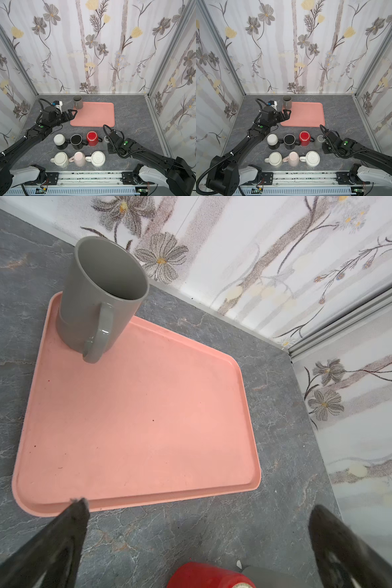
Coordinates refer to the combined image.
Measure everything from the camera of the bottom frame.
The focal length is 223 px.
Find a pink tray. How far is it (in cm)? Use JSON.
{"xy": [140, 424], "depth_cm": 31.8}
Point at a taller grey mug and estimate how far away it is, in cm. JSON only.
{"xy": [96, 292], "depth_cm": 22.1}
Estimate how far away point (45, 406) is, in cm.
25.0
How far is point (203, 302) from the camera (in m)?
0.584
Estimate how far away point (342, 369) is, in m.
0.730
